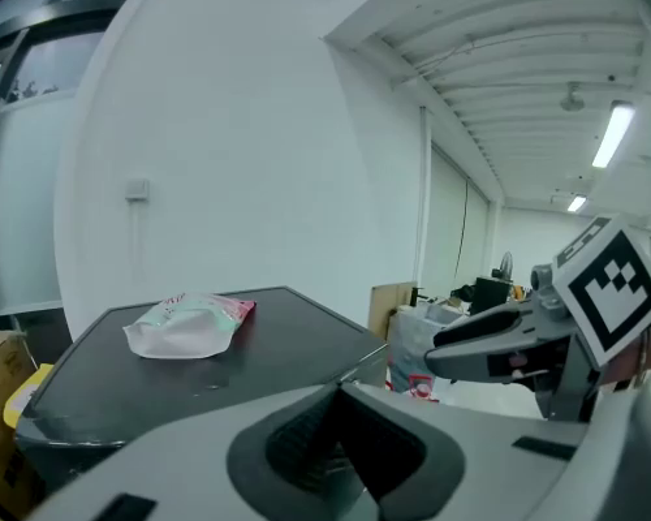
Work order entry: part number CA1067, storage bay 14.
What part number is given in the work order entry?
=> The part number is CA1067.
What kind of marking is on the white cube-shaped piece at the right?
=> A black-and-white square marker pattern
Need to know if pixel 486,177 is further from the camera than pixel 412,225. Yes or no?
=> Yes.
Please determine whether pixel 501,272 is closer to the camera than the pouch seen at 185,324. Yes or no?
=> No.
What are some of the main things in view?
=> Dark table, plastic packet, gripper parts, cardboard, white walls, ceiling lights
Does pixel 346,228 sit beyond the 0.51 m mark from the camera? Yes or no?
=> Yes.
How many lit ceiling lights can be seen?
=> Two lit ceiling lights can be seen.
